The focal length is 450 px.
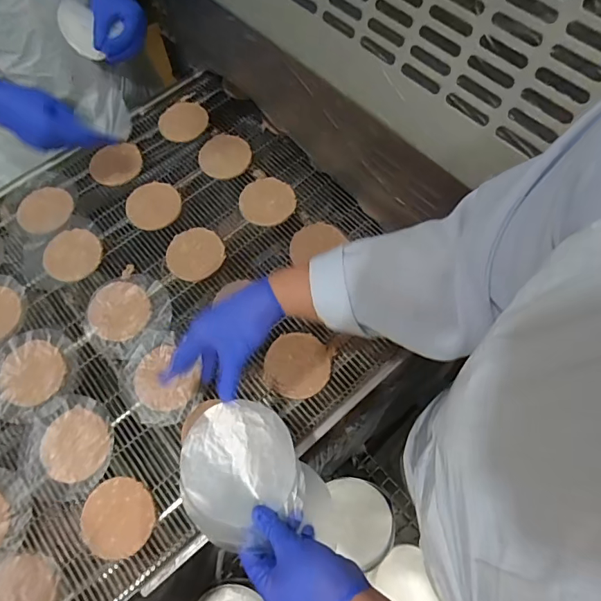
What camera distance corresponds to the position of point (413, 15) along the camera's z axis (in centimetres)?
43.3

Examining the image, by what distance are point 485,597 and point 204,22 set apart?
2.520 feet

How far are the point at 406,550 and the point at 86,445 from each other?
538mm

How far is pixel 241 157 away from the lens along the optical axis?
73.6 cm

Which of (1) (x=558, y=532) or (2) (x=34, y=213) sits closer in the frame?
(1) (x=558, y=532)

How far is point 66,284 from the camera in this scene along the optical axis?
655 millimetres

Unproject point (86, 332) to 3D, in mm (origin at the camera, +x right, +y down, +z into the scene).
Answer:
(-296, 44, 618)

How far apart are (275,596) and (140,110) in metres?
0.771

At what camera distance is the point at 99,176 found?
2.440ft

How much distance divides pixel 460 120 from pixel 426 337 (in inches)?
8.46

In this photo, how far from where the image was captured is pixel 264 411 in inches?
18.86

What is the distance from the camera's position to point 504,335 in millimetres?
241

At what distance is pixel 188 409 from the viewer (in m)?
0.568

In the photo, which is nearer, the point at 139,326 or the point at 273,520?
the point at 273,520

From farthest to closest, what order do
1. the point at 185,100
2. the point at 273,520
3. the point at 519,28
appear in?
the point at 185,100 → the point at 273,520 → the point at 519,28

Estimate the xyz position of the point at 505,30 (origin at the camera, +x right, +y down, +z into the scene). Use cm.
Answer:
(17.7, -23.3, 38.4)

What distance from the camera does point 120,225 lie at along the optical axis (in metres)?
0.700

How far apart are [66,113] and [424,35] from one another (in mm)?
488

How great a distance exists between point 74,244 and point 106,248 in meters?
0.046

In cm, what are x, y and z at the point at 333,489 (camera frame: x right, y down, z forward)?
(5.2, 30.2, 71.0)

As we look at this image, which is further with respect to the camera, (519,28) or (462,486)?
(519,28)

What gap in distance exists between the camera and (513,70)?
39.0cm

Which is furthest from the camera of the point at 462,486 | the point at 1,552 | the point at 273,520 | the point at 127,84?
the point at 127,84
